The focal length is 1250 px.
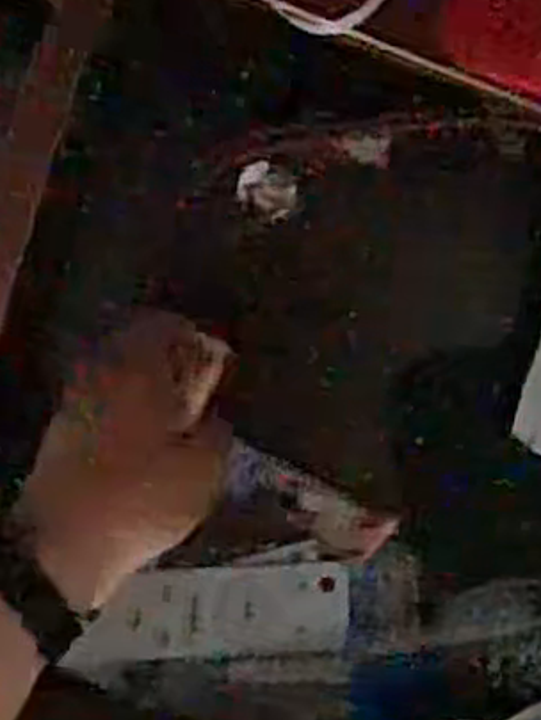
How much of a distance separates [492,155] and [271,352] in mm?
126

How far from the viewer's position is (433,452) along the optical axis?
1.808ft

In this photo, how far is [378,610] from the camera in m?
0.556

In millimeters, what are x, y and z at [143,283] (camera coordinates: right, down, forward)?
(-52, -31, 518)

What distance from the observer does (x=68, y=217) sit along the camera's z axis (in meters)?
0.493

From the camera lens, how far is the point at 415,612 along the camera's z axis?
1.815 feet

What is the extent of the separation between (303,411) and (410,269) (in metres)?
0.078

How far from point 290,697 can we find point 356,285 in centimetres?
18.7

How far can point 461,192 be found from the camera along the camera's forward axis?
52.6cm

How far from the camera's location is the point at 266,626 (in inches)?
21.88

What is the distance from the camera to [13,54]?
1.454ft

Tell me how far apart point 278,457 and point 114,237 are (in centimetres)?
12.2

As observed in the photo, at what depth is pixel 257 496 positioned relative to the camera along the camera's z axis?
55.4 centimetres

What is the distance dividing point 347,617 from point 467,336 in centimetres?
13.7

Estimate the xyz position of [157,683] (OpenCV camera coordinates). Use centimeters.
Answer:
(-5.0, 14.3, 54.7)

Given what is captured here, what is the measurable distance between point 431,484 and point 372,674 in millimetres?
90

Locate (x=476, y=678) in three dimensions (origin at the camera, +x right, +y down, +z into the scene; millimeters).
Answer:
(92, 142, 546)

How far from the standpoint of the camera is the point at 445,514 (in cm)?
55.2
